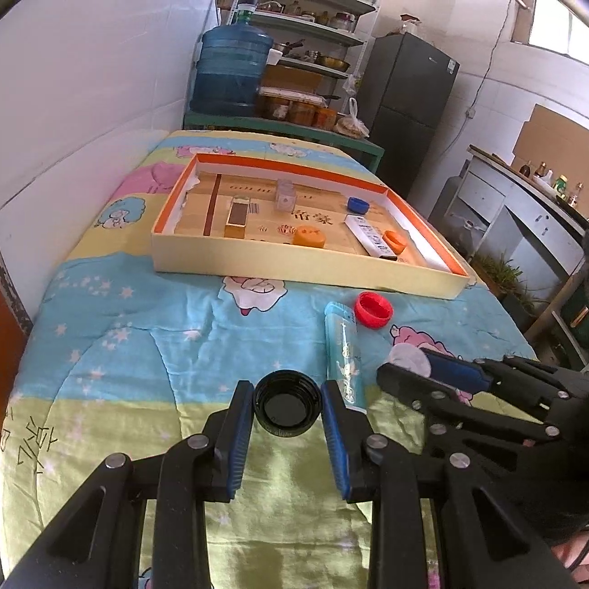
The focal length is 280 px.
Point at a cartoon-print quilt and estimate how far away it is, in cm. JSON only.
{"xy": [146, 344], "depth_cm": 14.9}
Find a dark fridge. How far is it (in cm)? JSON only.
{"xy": [410, 99], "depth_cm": 144.7}
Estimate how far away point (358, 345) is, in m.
0.179
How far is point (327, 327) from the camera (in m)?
0.184
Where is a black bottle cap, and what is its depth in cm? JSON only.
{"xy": [287, 407], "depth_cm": 12.3}
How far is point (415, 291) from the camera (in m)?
0.248
